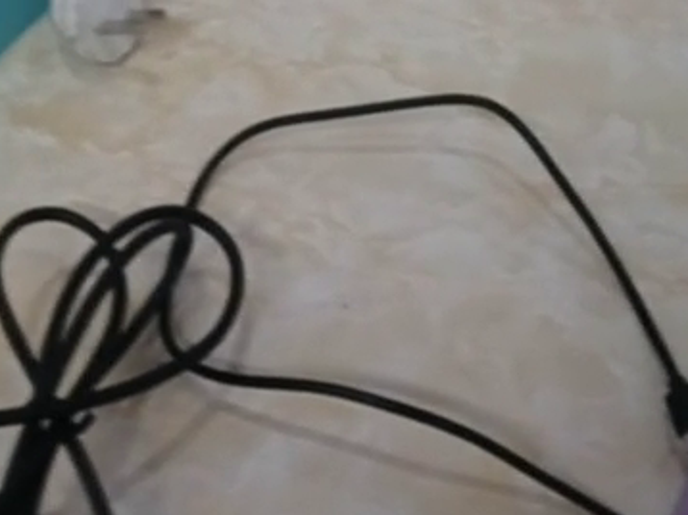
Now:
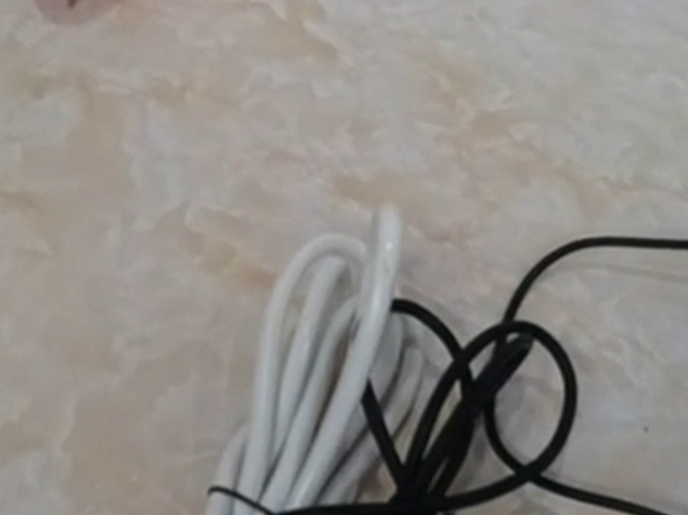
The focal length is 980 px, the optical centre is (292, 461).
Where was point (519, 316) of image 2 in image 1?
[194, 208]
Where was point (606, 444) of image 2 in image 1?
[300, 328]
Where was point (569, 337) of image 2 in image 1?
[256, 224]
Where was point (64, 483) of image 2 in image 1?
out of view
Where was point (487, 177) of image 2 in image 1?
[165, 81]
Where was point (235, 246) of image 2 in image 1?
out of view
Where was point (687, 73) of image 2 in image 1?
out of view
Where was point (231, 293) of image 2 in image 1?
out of view
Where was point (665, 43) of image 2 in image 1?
out of view
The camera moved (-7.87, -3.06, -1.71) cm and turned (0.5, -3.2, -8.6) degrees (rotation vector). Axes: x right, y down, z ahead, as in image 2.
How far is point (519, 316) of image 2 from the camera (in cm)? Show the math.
Match in image 1: (194, 208)
Lens distortion: small
Corrected for the turn = (194, 208) rotated by (-0.5, 3.2, 8.6) degrees = (287, 210)
Disparity in x = 287 - 519 = -232 px
Pixels from centre = 287 - 292 = -5 px
Depth = (focal length × move right - pixels from centre × move ahead) / disparity = (980 × (-7.87) - (-5) × (-1.71)) / (-232) = (-7712.6 - 8.55) / (-232) = -7721.15 / (-232) = 33.3 cm
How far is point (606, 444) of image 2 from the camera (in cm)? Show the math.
Match in image 1: (300, 328)
Lens distortion: too large to triangulate
Estimated depth ≈ 31.5 cm
